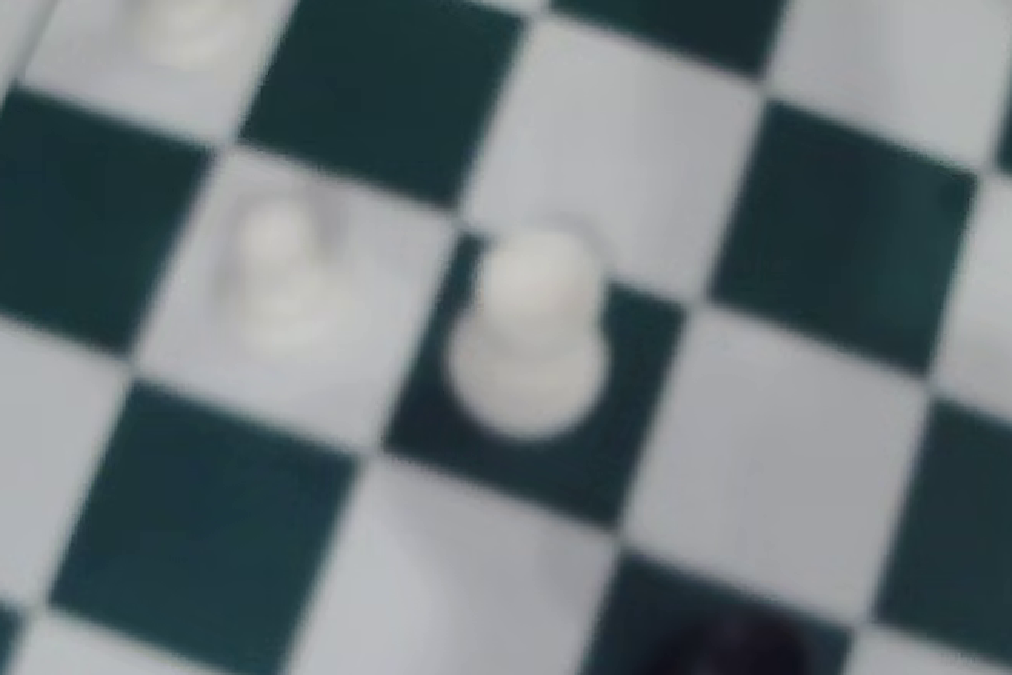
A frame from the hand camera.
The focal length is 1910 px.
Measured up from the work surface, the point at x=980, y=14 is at 0 millimeters.
